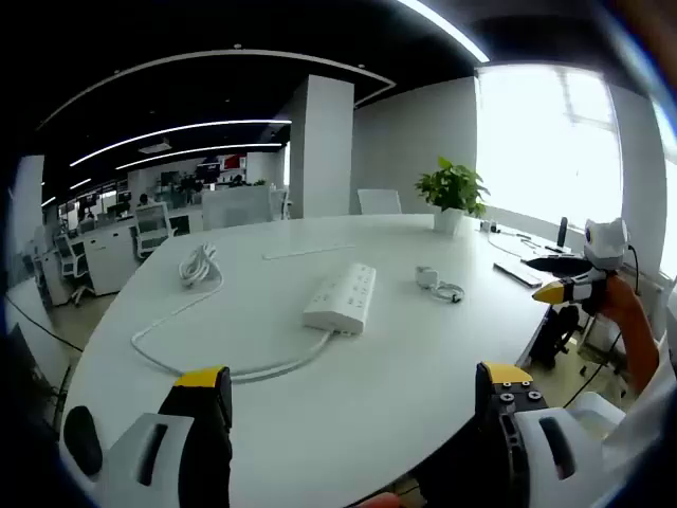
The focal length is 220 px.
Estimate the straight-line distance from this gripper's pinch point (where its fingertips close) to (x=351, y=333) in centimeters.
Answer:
19.4

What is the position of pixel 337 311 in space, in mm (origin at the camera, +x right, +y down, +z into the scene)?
(-14, 65, 309)

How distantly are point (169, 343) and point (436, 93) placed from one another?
3263 millimetres

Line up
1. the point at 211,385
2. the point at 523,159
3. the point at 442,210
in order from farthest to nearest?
the point at 523,159 → the point at 442,210 → the point at 211,385

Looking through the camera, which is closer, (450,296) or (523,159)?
(450,296)

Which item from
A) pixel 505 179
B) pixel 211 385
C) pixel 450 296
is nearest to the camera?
pixel 211 385

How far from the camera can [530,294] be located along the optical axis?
41.3cm

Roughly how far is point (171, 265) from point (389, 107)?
140.29 inches

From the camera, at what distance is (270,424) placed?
0.17 metres

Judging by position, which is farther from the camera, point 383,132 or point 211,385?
point 383,132

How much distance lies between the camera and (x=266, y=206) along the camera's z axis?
1319 mm

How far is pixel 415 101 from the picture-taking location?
2394mm

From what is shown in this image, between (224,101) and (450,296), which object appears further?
(224,101)

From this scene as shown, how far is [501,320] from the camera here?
1.082 ft

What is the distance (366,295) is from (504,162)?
2312mm

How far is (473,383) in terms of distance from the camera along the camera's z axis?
21.0 cm

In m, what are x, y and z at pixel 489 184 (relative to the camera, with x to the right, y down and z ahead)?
(1.484, -0.843, 1.903)

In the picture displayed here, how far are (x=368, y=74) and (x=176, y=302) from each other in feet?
10.89

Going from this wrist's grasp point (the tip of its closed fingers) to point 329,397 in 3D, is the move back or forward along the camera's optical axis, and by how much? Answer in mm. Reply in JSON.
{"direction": "forward", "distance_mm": 83}

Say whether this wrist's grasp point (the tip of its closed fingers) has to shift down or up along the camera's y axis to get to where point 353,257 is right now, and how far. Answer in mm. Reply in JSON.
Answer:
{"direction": "up", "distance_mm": 71}

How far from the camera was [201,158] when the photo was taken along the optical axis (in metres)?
4.24

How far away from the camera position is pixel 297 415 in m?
0.18

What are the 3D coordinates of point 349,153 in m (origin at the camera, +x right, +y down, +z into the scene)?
(0.022, -1.534, 2.831)

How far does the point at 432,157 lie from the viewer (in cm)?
245.6

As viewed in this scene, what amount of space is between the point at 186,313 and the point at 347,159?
297.6 cm

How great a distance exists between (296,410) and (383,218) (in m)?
1.20

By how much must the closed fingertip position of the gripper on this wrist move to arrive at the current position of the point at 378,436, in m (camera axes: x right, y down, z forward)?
(0.030, 0.108, 0.037)
